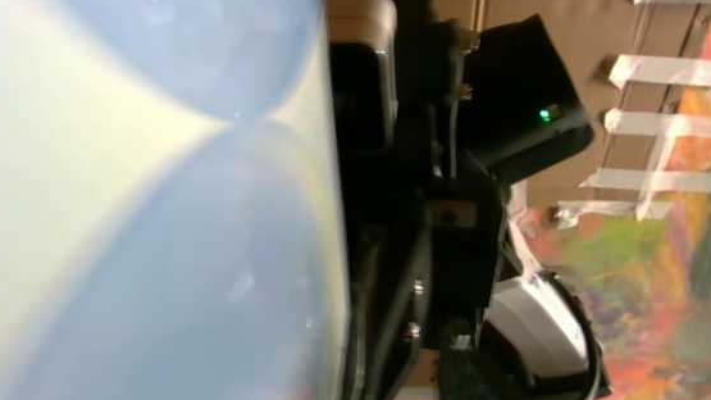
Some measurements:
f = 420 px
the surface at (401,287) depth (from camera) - 11.7 centimeters
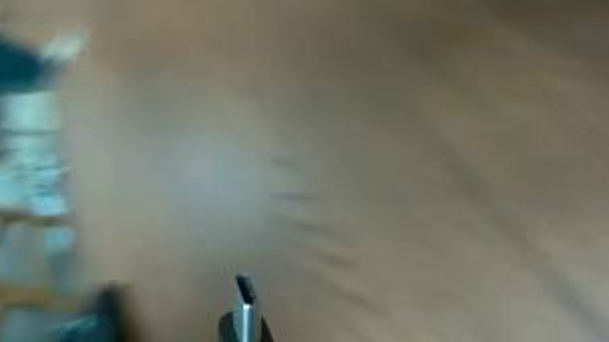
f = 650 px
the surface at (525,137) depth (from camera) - 33.5 centimeters
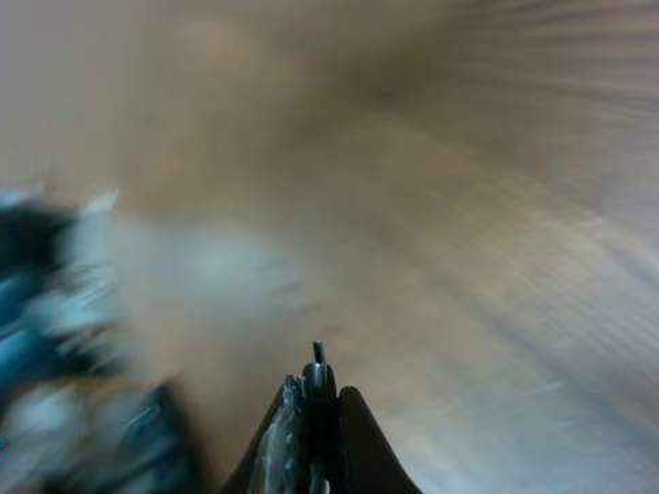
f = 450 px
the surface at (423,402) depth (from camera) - 28.7 centimeters
